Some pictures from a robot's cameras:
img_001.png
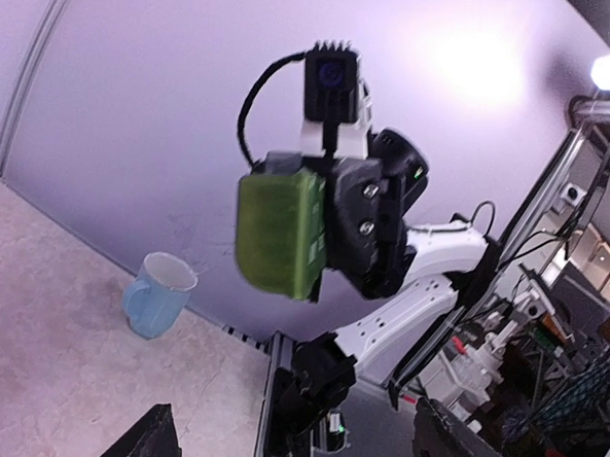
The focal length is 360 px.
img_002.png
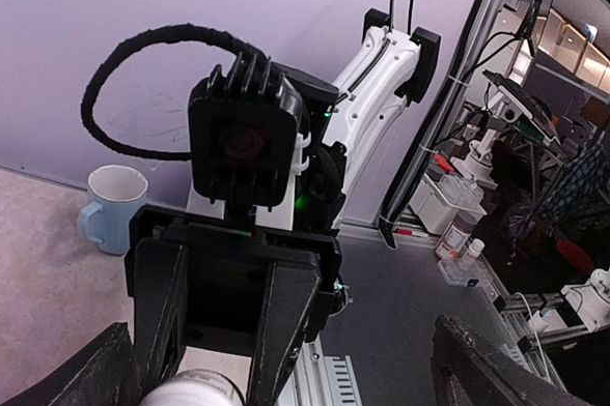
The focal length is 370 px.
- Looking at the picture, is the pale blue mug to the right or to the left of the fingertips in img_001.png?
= left
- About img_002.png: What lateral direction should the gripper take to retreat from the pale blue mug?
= right
